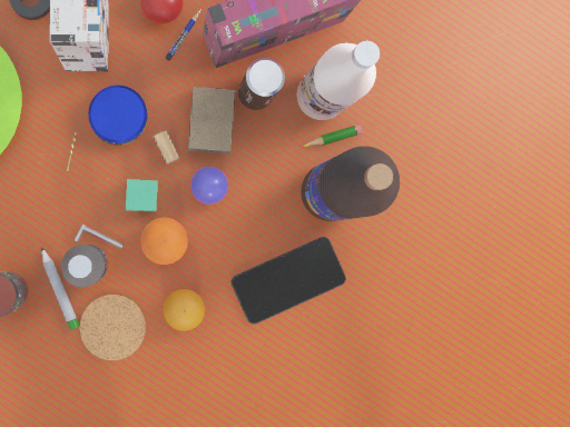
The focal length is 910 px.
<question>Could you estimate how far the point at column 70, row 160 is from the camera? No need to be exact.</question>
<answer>~1.3 metres</answer>
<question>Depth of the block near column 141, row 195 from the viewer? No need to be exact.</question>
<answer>~1.3 metres</answer>
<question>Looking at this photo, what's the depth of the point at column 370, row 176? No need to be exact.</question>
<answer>~1.1 metres</answer>
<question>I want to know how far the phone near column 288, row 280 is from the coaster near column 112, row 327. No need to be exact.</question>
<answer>~0.3 metres</answer>
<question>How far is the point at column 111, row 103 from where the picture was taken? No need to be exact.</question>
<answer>~1.3 metres</answer>
